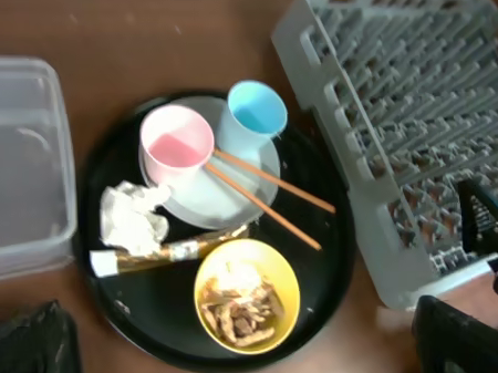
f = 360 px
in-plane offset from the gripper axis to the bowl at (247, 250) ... 0.6 cm to the right and 17.6 cm down
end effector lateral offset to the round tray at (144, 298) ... 10.7 cm to the left
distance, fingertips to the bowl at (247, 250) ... 32.7 cm
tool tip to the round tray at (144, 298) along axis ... 23.0 cm
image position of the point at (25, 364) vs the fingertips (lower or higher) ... lower
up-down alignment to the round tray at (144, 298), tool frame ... 20.7 cm down
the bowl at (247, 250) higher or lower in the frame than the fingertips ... higher
